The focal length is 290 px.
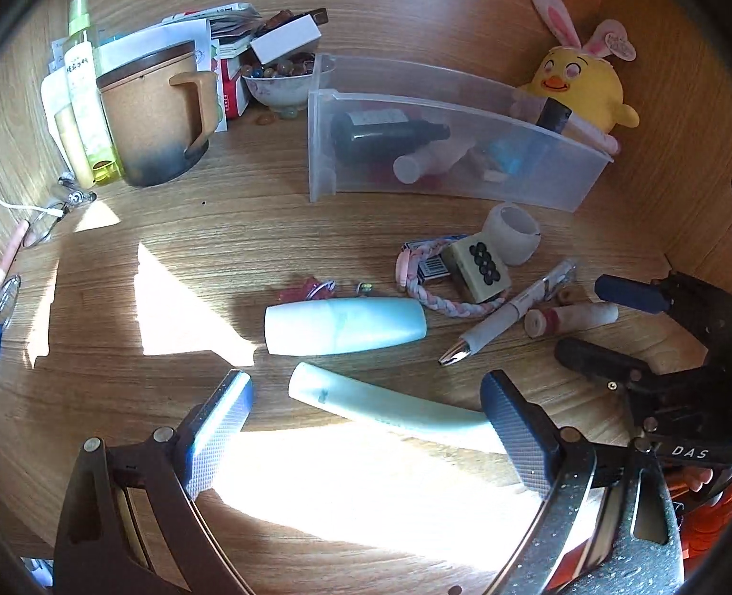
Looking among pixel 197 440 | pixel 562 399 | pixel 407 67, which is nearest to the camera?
pixel 197 440

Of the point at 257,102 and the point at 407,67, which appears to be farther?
the point at 257,102

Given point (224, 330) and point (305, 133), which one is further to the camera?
point (305, 133)

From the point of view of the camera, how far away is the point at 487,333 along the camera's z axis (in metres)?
0.13

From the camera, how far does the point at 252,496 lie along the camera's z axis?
0.09 meters

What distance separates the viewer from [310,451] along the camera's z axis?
0.10m

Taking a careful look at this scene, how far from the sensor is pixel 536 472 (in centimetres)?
5.9

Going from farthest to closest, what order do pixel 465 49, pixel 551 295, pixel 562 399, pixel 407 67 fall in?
pixel 465 49 → pixel 407 67 → pixel 551 295 → pixel 562 399

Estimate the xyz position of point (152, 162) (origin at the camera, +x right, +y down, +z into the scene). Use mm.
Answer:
(-173, -108, 171)

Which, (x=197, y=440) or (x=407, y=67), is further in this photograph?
(x=407, y=67)

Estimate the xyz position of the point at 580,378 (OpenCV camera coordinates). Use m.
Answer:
(0.123, 0.047, 0.131)

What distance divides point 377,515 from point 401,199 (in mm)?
191

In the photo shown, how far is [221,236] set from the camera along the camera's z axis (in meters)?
0.17

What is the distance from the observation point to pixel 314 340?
0.12 metres

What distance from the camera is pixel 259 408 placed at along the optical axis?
0.367ft

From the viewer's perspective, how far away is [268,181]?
0.658 feet

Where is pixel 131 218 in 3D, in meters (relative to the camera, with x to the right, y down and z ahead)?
(-0.185, -0.061, 0.169)

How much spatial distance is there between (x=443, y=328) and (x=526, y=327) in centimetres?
5.2

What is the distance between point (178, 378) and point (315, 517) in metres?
0.09

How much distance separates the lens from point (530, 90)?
29.4cm

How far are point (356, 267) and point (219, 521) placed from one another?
0.472ft
